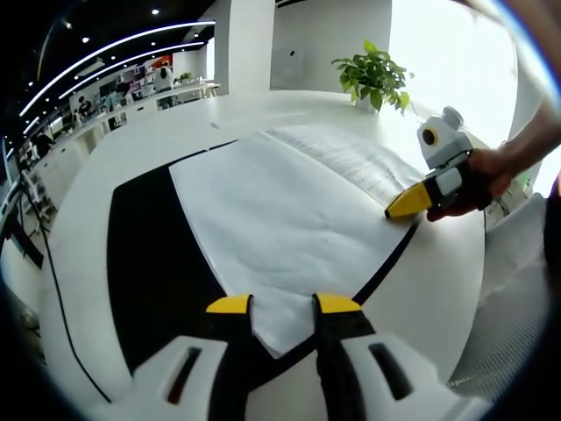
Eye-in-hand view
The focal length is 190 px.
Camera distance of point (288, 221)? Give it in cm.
It's about 17.7 centimetres away.

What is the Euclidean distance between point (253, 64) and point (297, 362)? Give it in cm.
Just about 310.3 centimetres.

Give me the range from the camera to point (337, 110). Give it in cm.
Approximately 62.4 centimetres.

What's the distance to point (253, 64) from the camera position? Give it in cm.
Estimated at 212.4 centimetres.

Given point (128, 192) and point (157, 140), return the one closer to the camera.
Point (128, 192) is closer to the camera.

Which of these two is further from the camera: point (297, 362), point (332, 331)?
Point (297, 362) is farther.

